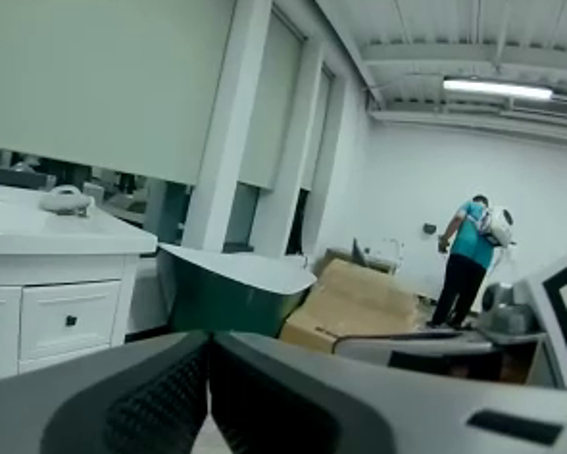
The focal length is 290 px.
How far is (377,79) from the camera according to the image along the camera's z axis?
391.2 centimetres

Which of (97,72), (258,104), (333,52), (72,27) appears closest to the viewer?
(72,27)

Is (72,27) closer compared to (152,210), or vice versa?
(72,27)

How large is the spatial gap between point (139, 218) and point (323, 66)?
8.798 feet

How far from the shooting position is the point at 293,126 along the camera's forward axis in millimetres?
2696

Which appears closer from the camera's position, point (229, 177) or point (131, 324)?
point (131, 324)

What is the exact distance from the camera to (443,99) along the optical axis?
412.7 cm

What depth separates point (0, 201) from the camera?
684 mm

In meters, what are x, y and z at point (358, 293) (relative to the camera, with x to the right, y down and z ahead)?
(0.427, 0.374, 1.681)

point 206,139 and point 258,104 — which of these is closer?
point 206,139

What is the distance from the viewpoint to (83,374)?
0.214ft

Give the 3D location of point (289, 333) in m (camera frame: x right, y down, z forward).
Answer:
(0.038, 0.492, 1.345)

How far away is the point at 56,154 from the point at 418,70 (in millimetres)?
4059

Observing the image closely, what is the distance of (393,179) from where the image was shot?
4.471 meters

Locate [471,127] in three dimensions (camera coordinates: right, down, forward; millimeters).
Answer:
(2873, -1370, 4046)

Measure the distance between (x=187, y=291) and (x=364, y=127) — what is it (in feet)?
12.713

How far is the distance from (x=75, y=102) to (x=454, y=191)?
4.653 metres

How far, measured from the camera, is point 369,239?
4.545 metres

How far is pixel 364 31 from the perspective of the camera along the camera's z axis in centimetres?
286.8

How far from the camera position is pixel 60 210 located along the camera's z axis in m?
0.831

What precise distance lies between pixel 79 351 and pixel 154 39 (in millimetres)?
1553

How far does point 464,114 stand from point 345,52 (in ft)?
6.468

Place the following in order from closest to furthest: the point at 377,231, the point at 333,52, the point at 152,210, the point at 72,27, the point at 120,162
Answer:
the point at 72,27 < the point at 120,162 < the point at 152,210 < the point at 333,52 < the point at 377,231
